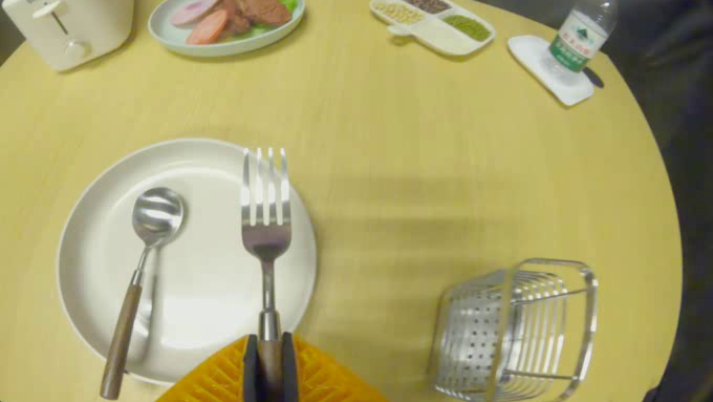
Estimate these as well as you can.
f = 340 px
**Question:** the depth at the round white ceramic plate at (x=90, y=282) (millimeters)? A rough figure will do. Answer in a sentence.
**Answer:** In camera coordinates, the round white ceramic plate at (x=90, y=282) has a depth of 206 mm.

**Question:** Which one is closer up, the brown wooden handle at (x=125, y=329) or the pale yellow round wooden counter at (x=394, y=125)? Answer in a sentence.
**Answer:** Between the brown wooden handle at (x=125, y=329) and the pale yellow round wooden counter at (x=394, y=125), the one more in the foreground is the brown wooden handle.

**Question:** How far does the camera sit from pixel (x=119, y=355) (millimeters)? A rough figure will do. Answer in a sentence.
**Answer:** The image puts pixel (x=119, y=355) at a depth of 164 mm.

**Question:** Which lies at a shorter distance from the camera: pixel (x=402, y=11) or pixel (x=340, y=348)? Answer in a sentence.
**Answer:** Weighing pixel (x=402, y=11) against pixel (x=340, y=348) for camera distance, the nearer is pixel (x=340, y=348).

